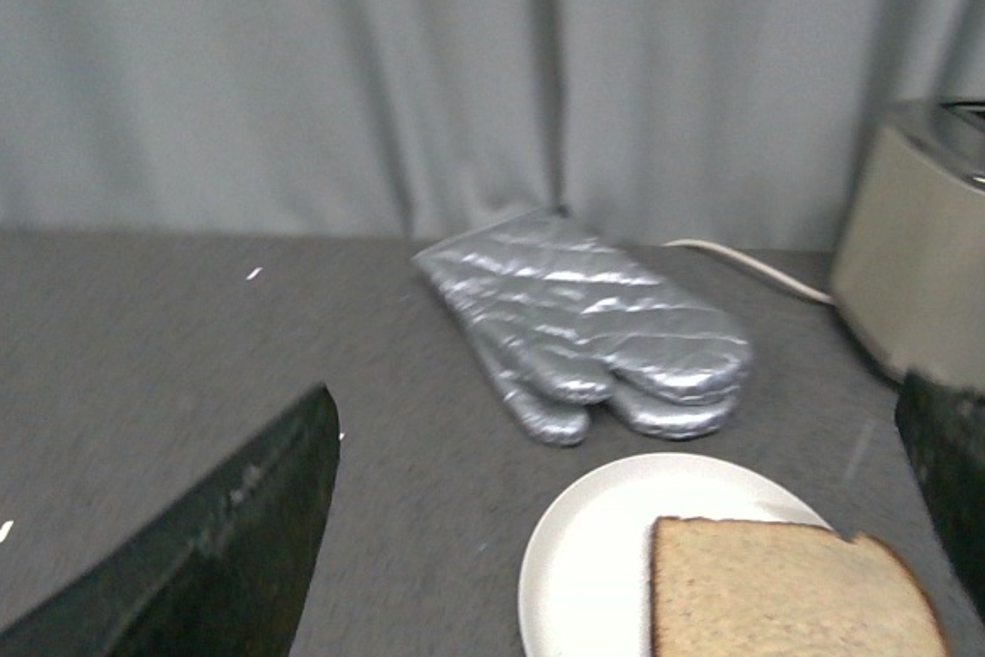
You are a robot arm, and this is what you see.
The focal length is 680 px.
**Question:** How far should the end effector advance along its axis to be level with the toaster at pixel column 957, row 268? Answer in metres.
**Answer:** Still 0.298 m.

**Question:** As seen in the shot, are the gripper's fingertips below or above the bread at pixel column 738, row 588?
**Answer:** The gripper's fingertips appear above the bread at pixel column 738, row 588 in the shot.

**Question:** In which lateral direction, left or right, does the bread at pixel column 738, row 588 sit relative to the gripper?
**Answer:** I'd say right.

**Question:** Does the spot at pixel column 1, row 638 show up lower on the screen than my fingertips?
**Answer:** Yes.

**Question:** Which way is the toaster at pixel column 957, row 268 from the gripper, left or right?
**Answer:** right

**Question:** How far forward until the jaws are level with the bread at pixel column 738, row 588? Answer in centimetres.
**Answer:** 14.3 cm.

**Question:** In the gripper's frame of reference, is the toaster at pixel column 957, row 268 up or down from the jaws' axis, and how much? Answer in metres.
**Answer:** The gripper should go 0.157 m down.

